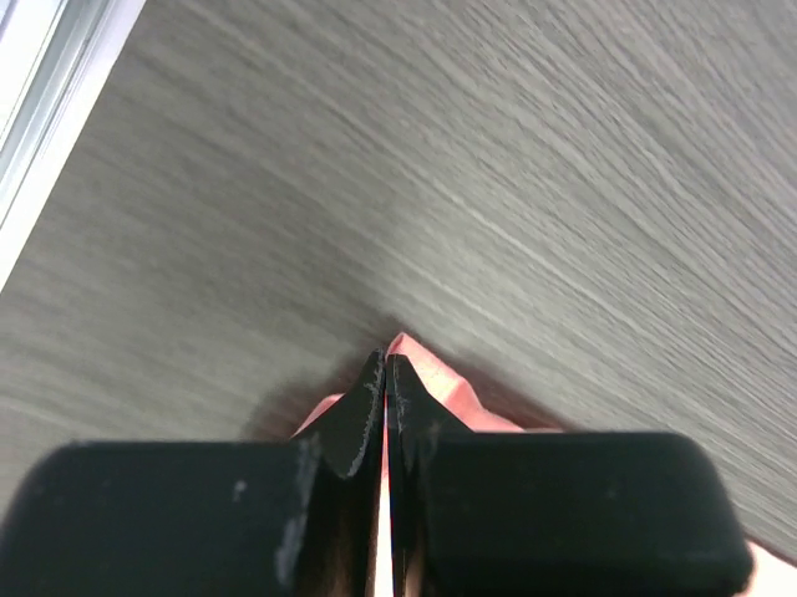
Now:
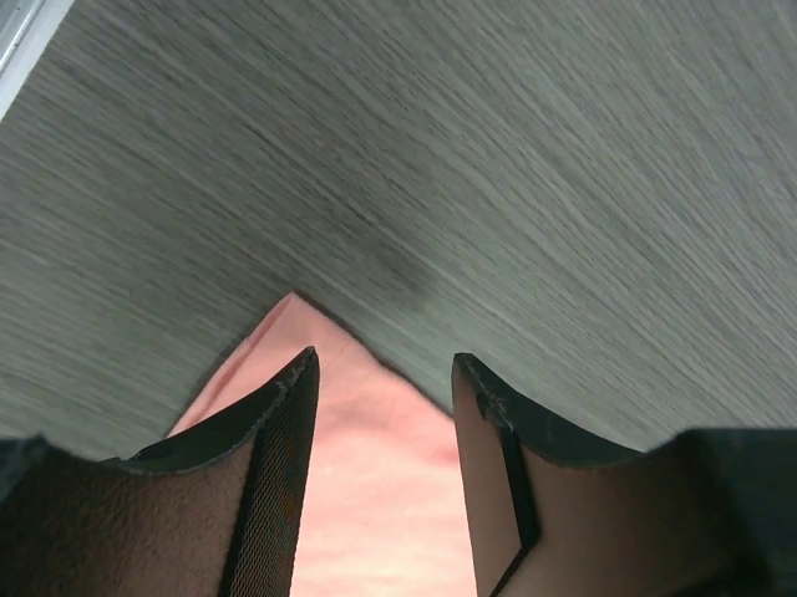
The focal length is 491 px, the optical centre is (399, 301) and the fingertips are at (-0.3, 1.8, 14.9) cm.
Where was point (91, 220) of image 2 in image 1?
[176, 220]
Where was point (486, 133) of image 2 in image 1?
[579, 101]
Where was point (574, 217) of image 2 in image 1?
[670, 186]
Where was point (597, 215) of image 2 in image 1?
[695, 183]
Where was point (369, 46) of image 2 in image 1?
[455, 13]
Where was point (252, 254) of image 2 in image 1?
[335, 244]
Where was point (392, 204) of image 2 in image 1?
[480, 184]
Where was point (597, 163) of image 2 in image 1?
[697, 126]
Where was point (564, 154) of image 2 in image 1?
[662, 119]
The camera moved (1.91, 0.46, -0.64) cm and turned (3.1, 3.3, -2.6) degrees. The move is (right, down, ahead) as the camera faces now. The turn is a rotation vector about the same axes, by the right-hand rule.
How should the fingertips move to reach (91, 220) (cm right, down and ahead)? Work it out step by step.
Same point in image 1: (176, 220)
Lens distortion: small
With the camera's turn undone = (176, 220) rotated by (-3.1, -3.3, 2.6) degrees = (146, 234)
Disparity in x = 146 - 91 = 55 px
Pixels from centre = 146 - 399 = -253 px
Depth = (focal length * move right - pixels from centre * move ahead) / disparity = (491 * 1.91 - (-253) * (-0.64)) / 55 = (937.81 - 161.92) / 55 = 775.89 / 55 = 14.1 cm
Right of the camera ≈ -9.0 cm
Down from the camera ≈ -2.3 cm
From the fingertips = (right, down, depth) - fingertips = (-9.0, -2.3, 14.1) - (-0.3, 1.8, 14.9) = (-8.7, -4.1, -0.8) cm
Between the fingers? no
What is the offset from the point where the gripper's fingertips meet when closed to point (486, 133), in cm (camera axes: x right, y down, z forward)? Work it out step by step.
Same point in image 1: (579, 101)
Lens distortion: small
With the camera's turn undone = (579, 101) rotated by (-3.1, -3.3, 2.6) degrees = (552, 142)
Disparity in x = 552 - 486 = 66 px
Pixels from centre = 552 - 399 = 153 px
Depth = (focal length * move right - pixels from centre * move ahead) / disparity = (491 * 1.91 - 153 * (-0.64)) / 66 = (937.81 - (-97.92)) / 66 = 1035.73 / 66 = 15.7 cm
Right of the camera = (x - centre x) * depth / focal length = (486 - 399) * 15.7 / 491 = 2.8 cm
Down from the camera = (y - centre y) * depth / focal length = (133 - 301) * 15.7 / 491 = -5.4 cm
From the fingertips = (right, down, depth) - fingertips = (2.8, -5.4, 15.7) - (-0.3, 1.8, 14.9) = (3.1, -7.2, 0.8) cm
Between the fingers? no
